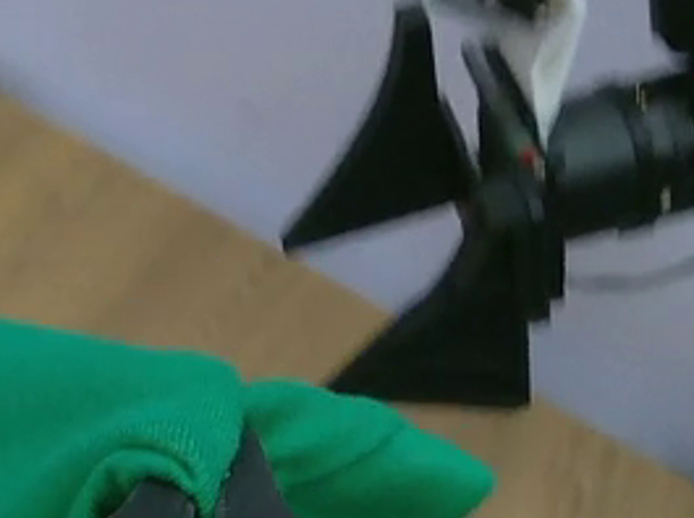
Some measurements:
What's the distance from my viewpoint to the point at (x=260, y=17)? ~779 millimeters
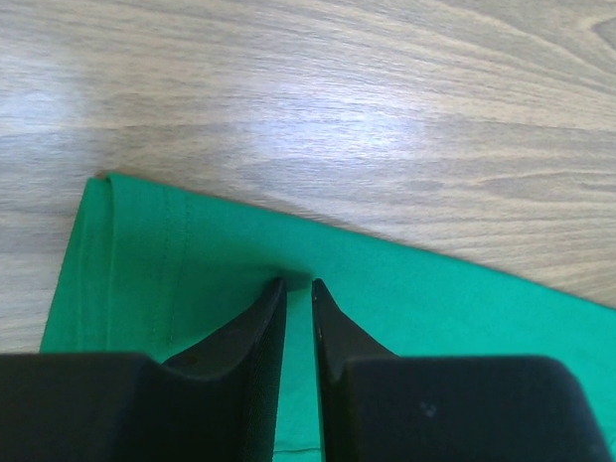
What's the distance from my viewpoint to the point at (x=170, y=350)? ~143 millimeters
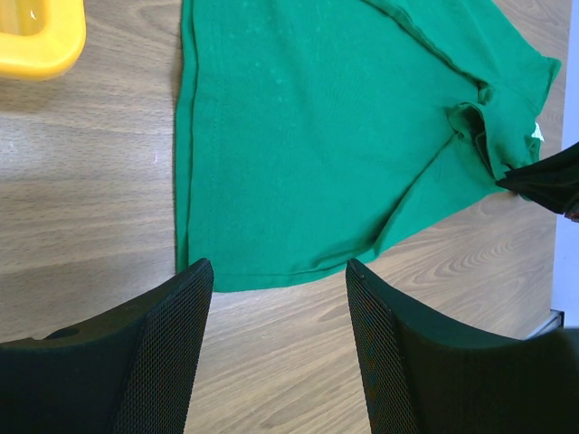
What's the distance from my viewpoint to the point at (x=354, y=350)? ~336 millimeters
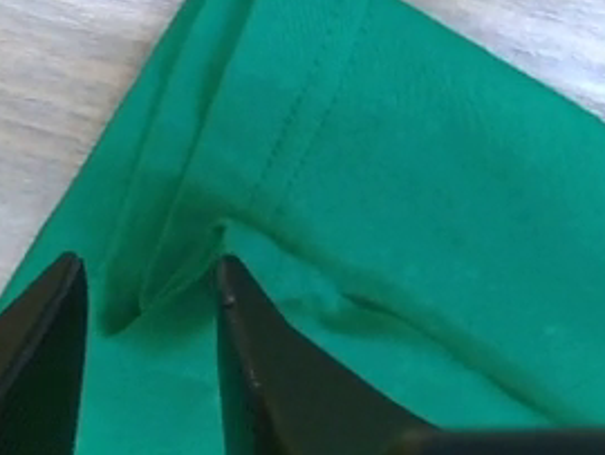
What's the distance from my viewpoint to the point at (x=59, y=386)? ~115 millimeters
